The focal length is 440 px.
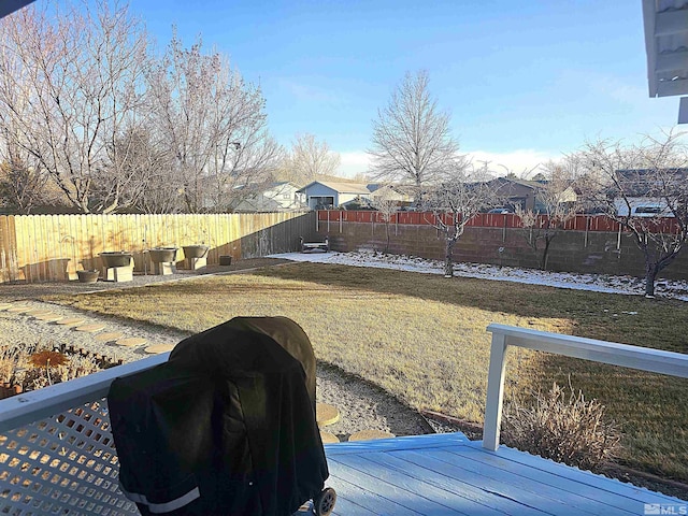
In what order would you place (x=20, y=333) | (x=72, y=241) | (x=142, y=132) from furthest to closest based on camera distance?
(x=142, y=132), (x=72, y=241), (x=20, y=333)

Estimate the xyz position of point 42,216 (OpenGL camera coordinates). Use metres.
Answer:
(-5.72, 0.79, -8.38)

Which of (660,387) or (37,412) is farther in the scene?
(660,387)

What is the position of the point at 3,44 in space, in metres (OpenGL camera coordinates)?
(-6.72, 4.22, -8.73)

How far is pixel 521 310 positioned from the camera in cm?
640

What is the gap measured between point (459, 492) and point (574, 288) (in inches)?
299

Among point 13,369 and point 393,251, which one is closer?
point 13,369

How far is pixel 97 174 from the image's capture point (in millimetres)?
10359

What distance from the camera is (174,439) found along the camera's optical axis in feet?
3.17

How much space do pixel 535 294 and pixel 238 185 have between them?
34.7 ft

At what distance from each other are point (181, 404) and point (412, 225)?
37.9 feet

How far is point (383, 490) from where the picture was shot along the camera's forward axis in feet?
5.85

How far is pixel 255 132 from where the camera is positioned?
48.1ft

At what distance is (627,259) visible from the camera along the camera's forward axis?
9031mm

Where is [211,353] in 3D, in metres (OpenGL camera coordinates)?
(-0.32, -0.23, -1.07)

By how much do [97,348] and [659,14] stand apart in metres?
5.04

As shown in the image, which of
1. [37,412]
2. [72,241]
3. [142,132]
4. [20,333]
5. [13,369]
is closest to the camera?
[37,412]

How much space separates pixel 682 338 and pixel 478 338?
2328 mm

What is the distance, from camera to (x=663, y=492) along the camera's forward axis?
2230mm

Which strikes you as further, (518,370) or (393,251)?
(393,251)

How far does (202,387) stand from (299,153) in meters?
36.2

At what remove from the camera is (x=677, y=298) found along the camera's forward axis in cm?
743

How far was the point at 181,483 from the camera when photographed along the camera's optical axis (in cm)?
98
